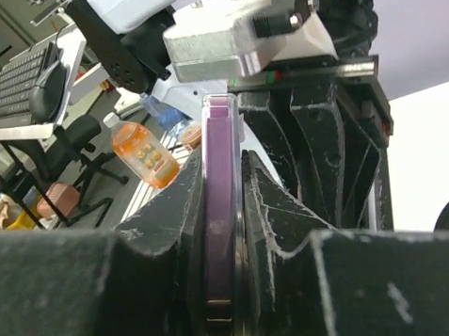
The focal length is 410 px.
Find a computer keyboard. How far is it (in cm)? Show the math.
Pixel: (8, 110)
Opposite edges: (5, 127), (38, 45)
Span in the image = √((38 − 5)² + (127 − 45)²) = 88 px
Real span ≈ 16.5 cm
Distance = focal length × real span ÷ span in the image = 410 × 16.5 ÷ 88 = 76.9 cm
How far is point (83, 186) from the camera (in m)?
3.043
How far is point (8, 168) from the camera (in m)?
2.631
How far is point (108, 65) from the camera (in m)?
0.451
